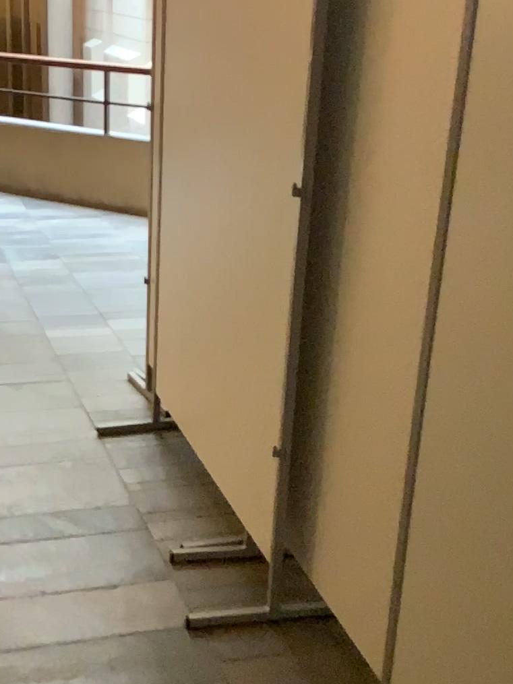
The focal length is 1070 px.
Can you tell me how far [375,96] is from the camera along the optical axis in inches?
82.1

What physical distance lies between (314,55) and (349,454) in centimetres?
82

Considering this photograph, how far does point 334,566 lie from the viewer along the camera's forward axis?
2370 millimetres

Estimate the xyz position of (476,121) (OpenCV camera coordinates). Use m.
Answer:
(0.33, -0.33, 1.66)

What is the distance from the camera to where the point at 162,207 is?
333 cm

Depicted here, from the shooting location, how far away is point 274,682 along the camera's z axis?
2.36 metres

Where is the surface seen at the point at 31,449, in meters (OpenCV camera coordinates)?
(-0.74, 0.35, 3.45)

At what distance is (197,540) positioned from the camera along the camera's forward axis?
293 cm

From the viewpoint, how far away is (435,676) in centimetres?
183

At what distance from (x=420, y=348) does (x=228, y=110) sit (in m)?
1.06

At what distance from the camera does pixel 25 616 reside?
8.34ft

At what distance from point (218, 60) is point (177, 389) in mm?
1007

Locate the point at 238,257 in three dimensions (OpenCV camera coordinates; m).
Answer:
(-0.05, -0.21, 2.66)

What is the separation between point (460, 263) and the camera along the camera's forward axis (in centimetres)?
171

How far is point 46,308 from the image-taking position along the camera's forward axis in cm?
494
